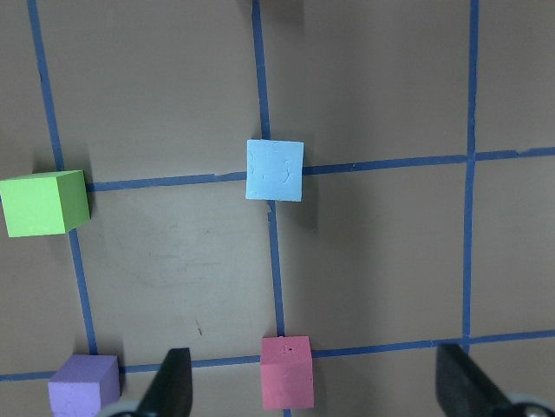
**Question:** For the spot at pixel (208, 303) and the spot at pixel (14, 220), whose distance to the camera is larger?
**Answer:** The spot at pixel (208, 303).

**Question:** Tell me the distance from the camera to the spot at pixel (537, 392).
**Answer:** 54.3 centimeters.

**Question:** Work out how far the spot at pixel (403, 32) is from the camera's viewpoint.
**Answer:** 44.5 centimeters.

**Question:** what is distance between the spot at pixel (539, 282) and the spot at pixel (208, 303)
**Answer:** 42.1 centimeters.

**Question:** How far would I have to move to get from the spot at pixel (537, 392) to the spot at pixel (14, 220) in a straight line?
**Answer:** 67.8 centimeters.

